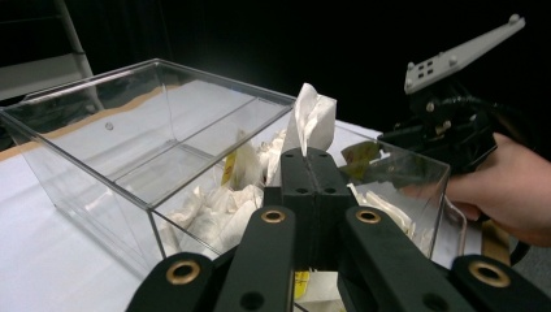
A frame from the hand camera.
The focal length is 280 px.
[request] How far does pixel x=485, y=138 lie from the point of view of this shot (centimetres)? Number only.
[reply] 27.8
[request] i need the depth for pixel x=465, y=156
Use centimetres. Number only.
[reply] 28.1
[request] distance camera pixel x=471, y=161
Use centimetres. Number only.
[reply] 28.1
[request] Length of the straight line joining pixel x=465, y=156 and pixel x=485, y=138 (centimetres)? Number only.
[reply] 2.6
